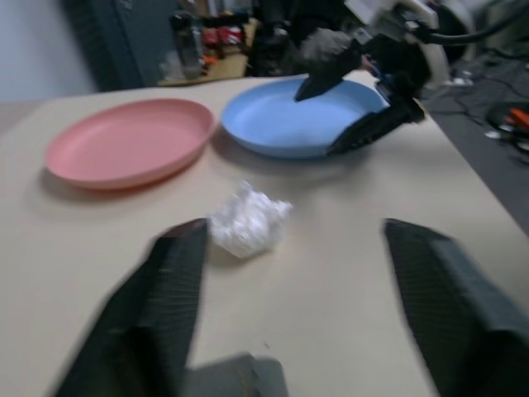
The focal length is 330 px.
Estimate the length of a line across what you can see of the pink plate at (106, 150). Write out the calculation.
Actual size ≈ 18.9 cm
Edge pixels: (46, 166), (213, 124)
Size in pixels = √((213 − 46)² + (166 − 124)²) = 172 px
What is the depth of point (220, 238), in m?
0.240
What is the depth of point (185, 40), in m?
1.024
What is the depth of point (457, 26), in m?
0.235
